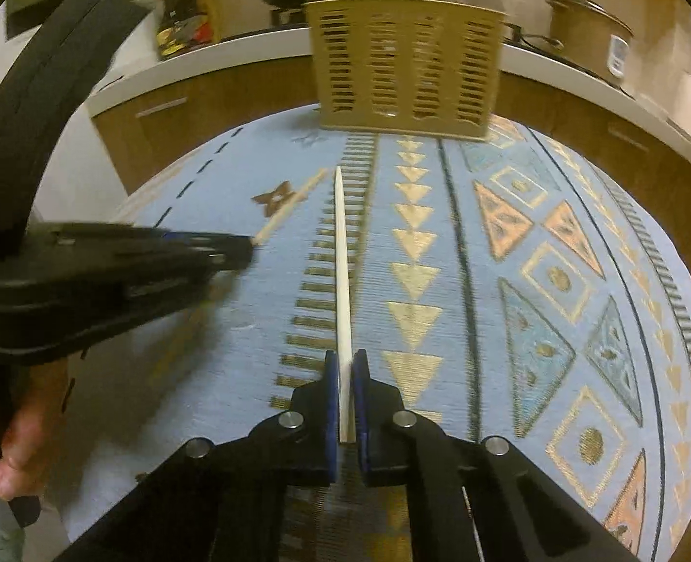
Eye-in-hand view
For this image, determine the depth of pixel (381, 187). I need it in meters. Pixel (381, 187) sits about 0.21 meters away.
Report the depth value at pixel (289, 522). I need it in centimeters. Estimated at 9 centimeters.
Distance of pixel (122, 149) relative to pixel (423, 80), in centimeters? Best guess: 68 centimeters.
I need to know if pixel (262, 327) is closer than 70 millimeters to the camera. No
